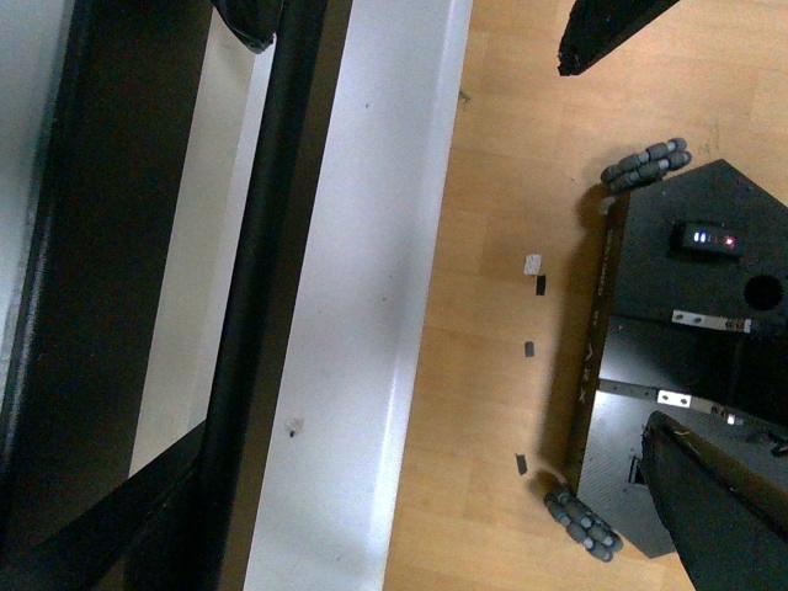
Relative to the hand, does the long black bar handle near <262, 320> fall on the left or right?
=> left
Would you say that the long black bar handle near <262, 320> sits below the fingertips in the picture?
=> no
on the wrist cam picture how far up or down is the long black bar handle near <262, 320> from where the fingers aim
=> up by 30 mm
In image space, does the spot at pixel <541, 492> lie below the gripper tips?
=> yes
